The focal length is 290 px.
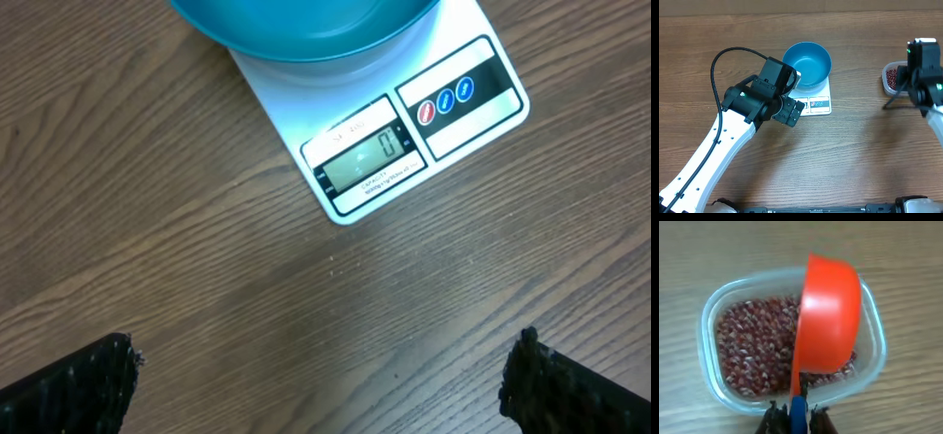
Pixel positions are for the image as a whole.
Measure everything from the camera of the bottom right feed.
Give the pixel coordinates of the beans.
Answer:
(755, 342)

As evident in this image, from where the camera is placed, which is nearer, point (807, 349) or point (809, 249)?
point (807, 349)

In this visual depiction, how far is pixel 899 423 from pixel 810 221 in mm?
262

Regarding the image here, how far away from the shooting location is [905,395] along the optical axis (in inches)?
13.02

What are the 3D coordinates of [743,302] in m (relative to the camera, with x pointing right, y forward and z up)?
(-0.054, 0.266, 0.023)

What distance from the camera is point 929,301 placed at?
366mm

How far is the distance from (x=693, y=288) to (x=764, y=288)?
0.304 feet

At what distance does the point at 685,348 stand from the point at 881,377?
21.5cm

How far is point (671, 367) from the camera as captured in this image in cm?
28.4

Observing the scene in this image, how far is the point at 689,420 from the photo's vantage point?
0.277 metres

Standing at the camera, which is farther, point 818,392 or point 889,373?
point 889,373

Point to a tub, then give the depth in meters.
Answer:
(707, 353), 0.224 meters

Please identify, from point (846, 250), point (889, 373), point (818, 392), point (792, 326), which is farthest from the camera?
point (846, 250)

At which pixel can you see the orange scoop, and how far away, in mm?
[826,313], 122 mm

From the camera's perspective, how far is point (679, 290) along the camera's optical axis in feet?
0.990

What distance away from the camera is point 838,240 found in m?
0.356

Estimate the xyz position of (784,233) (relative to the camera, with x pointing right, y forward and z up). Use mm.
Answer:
(-20, 343, 115)

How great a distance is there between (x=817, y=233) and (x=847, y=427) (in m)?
0.231

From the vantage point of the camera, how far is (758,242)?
333mm

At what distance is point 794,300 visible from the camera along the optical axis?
28.5 centimetres
